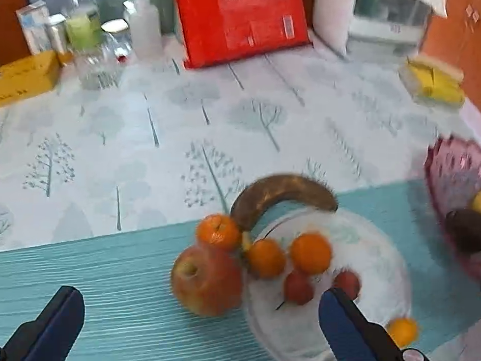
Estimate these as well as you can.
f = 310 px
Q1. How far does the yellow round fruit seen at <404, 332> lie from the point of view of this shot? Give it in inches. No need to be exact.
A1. 10

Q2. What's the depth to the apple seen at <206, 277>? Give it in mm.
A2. 264

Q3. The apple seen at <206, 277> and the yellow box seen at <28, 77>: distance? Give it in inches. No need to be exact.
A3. 20

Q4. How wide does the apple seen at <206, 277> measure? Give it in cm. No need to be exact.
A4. 6

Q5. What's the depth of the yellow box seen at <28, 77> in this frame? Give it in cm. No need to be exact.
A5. 50

